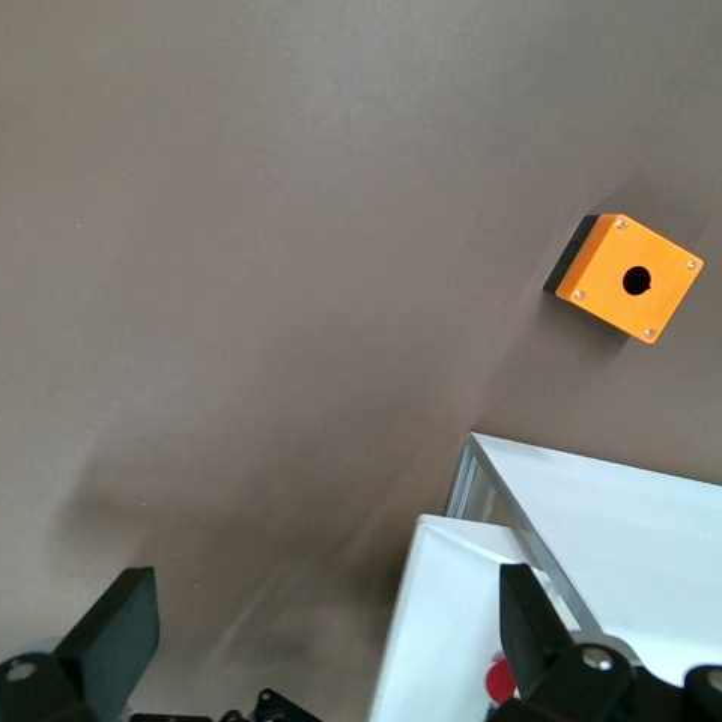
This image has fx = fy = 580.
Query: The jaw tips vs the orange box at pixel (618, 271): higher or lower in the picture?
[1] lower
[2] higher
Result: [1]
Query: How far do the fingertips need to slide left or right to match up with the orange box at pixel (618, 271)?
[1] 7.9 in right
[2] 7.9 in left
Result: [1]
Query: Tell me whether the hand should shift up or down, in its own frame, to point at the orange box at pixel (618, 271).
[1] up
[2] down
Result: [1]
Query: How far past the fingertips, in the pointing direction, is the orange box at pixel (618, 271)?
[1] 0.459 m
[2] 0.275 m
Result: [2]
